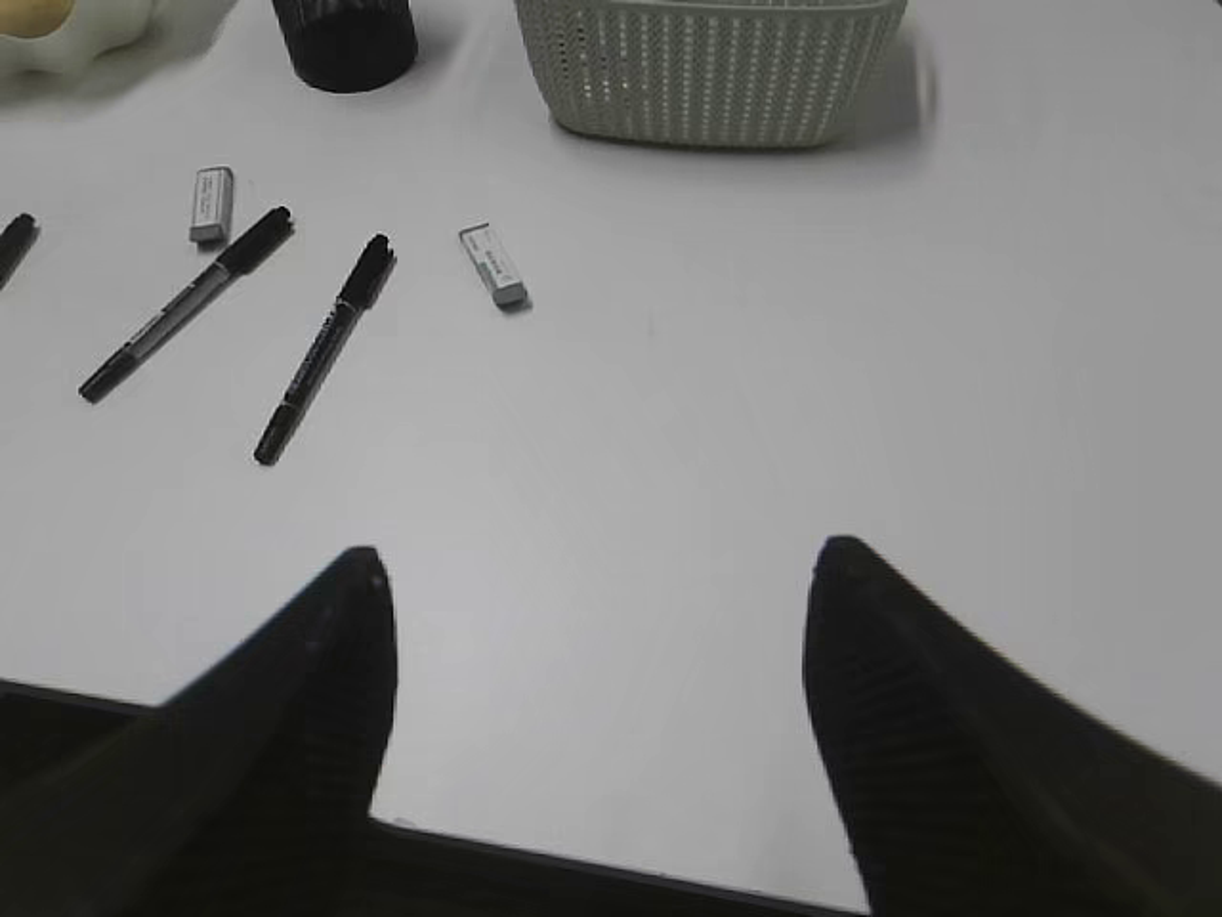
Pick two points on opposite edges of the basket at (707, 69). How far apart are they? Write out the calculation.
True size ≈ 17.7 cm
Opposite edges: (533, 74), (873, 74)
Size in the image = 873 − 533 = 340 px
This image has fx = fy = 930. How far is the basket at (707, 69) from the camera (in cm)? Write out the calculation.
Distance from the camera = focal length × true size ÷ size in the image = 930 × 17.7 ÷ 340 = 48.4 cm
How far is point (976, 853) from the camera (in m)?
0.074
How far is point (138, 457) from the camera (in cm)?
40.9
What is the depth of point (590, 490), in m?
0.394
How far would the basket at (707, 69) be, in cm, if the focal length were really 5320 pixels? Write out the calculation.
Distance from the camera = focal length × true size ÷ size in the image = 5320 × 17.7 ÷ 340 = 277.0 cm
